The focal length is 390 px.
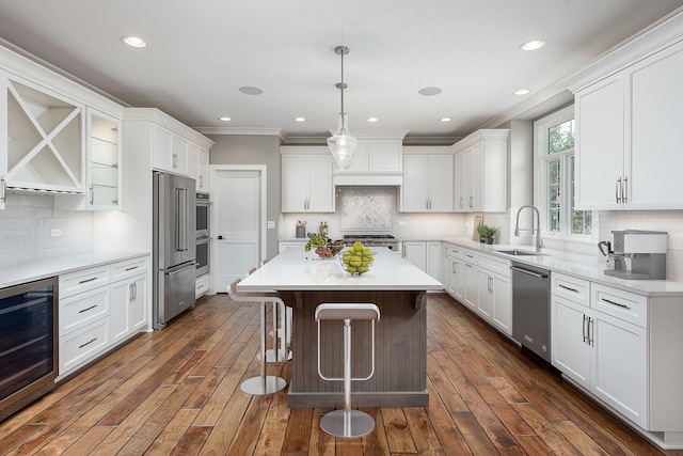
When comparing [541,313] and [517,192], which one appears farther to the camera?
[517,192]

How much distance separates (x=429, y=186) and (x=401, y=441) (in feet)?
15.8

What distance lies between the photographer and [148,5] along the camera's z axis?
8.50ft

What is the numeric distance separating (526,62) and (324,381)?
3220 millimetres

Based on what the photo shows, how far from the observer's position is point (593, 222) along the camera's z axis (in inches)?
155

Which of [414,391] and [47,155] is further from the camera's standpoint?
[47,155]

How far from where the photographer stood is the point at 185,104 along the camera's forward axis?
478cm

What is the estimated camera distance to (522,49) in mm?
3229

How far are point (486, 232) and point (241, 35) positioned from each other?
3.94 meters

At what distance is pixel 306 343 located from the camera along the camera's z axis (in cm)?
267

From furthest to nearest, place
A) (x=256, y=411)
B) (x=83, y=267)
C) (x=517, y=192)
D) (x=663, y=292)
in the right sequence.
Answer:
(x=517, y=192), (x=83, y=267), (x=256, y=411), (x=663, y=292)

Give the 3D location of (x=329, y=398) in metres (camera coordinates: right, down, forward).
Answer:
(-0.08, 1.16, 2.64)

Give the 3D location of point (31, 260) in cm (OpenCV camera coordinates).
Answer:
(-272, 28, 340)

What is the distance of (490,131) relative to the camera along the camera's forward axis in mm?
5246

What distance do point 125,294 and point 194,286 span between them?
1.41 m

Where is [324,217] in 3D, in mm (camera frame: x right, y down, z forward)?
(-285, -184, 6680)

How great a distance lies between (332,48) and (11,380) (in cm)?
326

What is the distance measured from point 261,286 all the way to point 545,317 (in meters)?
2.40

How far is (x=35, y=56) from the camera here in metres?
3.39

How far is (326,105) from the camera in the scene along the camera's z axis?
15.8ft

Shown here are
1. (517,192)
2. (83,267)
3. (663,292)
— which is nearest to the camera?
(663,292)

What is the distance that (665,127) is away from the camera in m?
2.43

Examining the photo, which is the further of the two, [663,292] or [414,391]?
[414,391]
